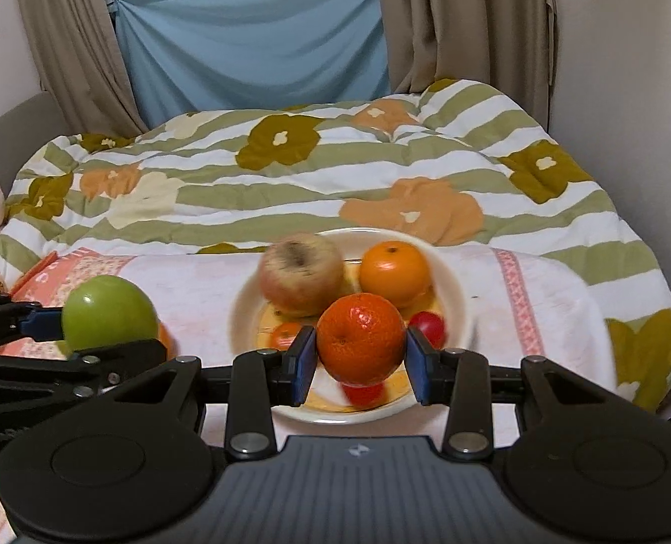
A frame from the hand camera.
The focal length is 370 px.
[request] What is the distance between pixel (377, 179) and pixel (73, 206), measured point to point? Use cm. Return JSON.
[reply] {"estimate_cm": 92.1}
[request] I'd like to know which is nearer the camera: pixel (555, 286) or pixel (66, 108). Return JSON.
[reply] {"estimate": "pixel (555, 286)"}
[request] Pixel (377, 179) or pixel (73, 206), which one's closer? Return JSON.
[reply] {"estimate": "pixel (377, 179)"}
